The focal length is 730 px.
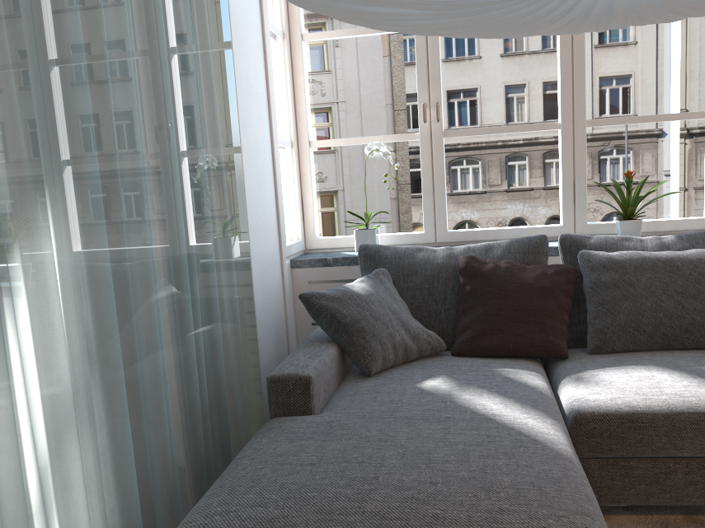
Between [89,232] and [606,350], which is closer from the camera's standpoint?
[89,232]

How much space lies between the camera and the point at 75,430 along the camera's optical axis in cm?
160

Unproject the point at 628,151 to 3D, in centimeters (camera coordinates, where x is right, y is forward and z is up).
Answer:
(2000, 5339, 815)

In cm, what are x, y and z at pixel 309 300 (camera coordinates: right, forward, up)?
(-17, 281, -14)

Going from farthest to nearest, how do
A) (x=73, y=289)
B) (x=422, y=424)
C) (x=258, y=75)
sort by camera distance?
(x=258, y=75), (x=422, y=424), (x=73, y=289)

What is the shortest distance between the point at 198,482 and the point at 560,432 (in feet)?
3.68

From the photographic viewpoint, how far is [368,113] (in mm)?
60530

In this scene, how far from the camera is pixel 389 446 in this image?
76.5 inches

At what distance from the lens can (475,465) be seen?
1773 millimetres

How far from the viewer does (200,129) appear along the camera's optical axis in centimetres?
247

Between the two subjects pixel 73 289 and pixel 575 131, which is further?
pixel 575 131

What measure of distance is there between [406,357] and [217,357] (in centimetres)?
75

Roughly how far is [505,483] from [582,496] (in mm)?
170

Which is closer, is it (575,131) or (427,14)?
(427,14)

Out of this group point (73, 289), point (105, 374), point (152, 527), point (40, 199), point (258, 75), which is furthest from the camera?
point (258, 75)

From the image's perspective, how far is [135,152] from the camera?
1.98 meters

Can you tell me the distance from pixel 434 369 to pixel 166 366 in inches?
41.6

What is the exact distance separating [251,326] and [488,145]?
57216 millimetres

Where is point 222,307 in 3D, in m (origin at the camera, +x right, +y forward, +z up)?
(-0.46, 2.58, -0.16)

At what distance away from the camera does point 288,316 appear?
11.2 feet

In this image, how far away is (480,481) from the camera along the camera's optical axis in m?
1.68

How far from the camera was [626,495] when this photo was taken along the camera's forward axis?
87.7 inches

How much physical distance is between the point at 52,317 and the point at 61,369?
4.6 inches
